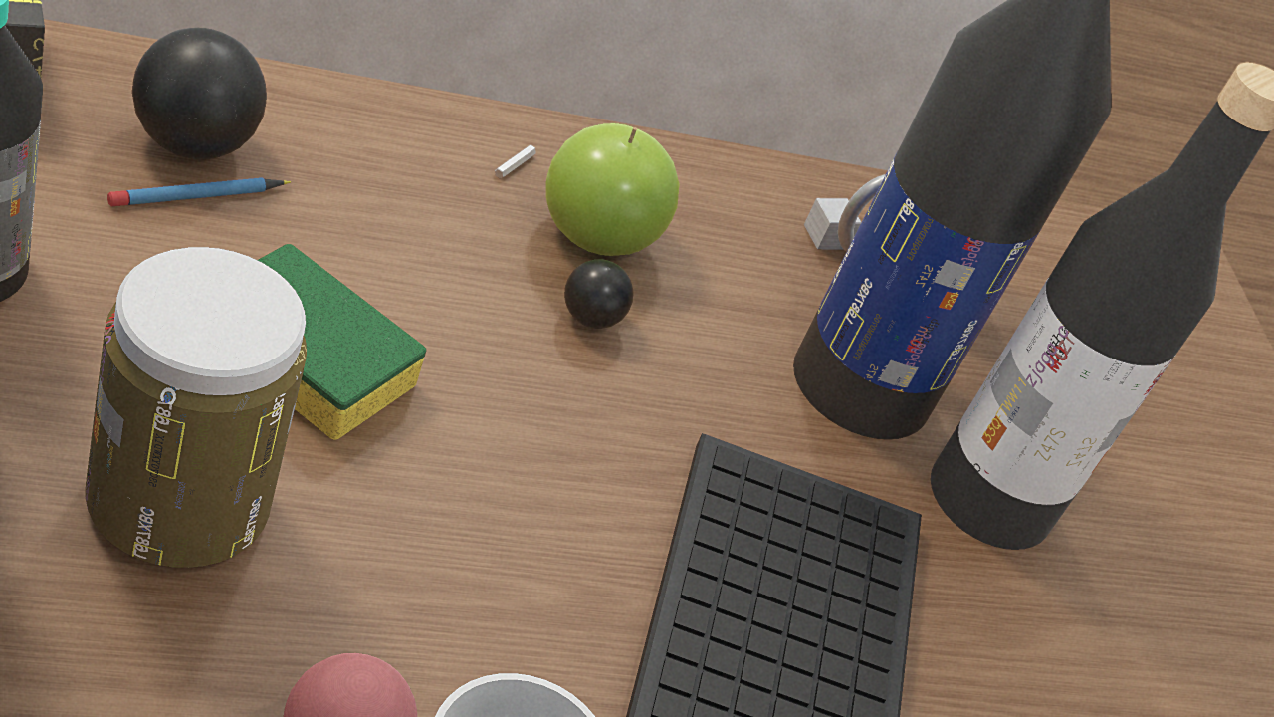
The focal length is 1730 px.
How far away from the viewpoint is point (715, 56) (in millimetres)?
1555

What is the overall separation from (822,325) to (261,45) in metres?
0.71

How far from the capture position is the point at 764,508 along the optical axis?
3.014ft

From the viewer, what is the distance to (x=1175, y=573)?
1.00 meters

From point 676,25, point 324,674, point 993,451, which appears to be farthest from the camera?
point 676,25

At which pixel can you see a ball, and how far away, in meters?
(598,294), 0.978 meters

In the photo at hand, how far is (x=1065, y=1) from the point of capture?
0.84 m

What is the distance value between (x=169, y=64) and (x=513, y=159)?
0.23 meters

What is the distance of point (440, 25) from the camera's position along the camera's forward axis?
4.925 feet

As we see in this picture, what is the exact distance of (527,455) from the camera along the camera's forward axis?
3.014 ft

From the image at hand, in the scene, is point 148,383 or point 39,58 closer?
point 148,383

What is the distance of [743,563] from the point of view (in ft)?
2.91

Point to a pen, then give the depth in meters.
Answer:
[191,191], 0.977 meters

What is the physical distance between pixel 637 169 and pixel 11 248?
0.35 metres

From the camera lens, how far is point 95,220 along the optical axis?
948 millimetres

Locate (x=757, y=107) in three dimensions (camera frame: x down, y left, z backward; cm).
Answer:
(-23.2, -11.2, -160.0)

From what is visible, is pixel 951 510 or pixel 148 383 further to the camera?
pixel 951 510

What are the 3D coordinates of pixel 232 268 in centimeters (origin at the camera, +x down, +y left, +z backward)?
(-4.0, 17.8, -76.2)

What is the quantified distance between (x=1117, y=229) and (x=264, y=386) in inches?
16.56
